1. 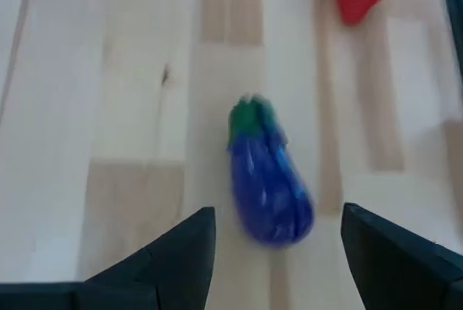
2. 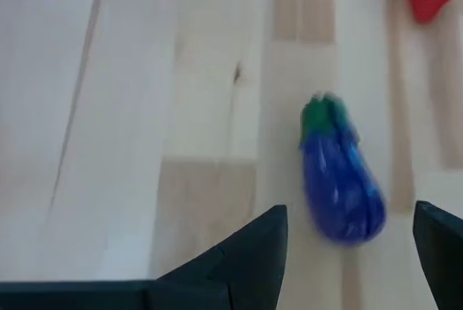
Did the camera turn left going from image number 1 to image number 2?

Yes.

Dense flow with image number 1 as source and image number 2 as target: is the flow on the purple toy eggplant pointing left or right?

Right.

